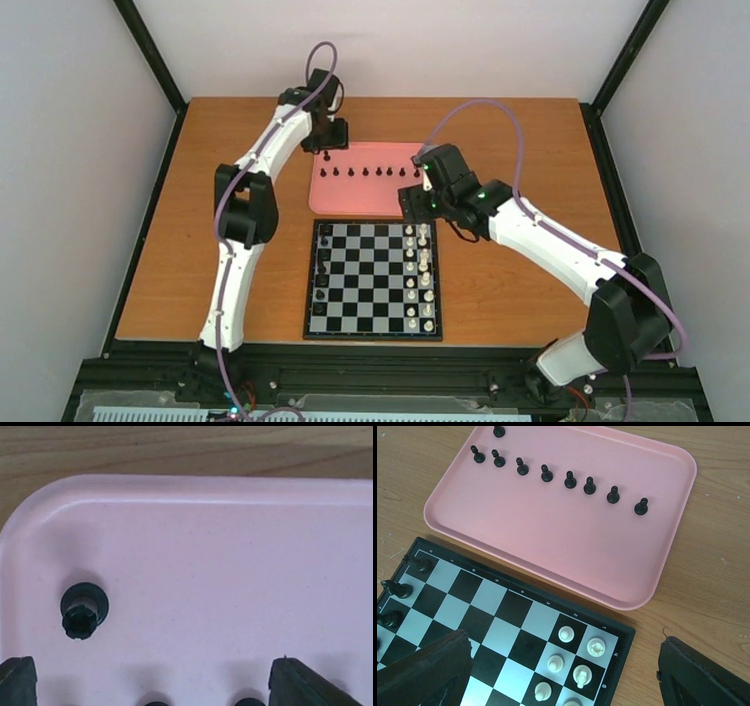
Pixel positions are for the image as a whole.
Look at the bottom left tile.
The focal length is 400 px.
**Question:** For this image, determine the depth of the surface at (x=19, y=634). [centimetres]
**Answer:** About 14.2 cm.

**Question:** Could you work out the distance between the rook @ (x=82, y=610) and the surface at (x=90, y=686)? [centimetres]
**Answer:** About 4.3 cm.

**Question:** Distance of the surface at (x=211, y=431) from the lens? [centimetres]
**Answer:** About 15.2 cm.

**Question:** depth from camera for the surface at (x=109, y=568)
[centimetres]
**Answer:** About 14.7 cm.

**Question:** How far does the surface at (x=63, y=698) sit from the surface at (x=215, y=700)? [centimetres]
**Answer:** About 5.9 cm.

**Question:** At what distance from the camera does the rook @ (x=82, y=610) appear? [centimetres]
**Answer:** About 12.2 cm.

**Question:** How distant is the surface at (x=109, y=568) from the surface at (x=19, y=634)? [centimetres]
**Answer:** About 4.0 cm.

